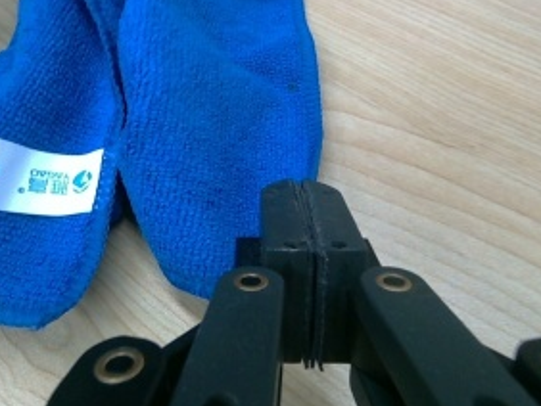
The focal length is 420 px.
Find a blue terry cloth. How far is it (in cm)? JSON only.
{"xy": [225, 131], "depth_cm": 13.9}
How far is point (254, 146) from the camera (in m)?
0.141
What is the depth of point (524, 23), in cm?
17.5
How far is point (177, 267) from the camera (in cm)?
10.9
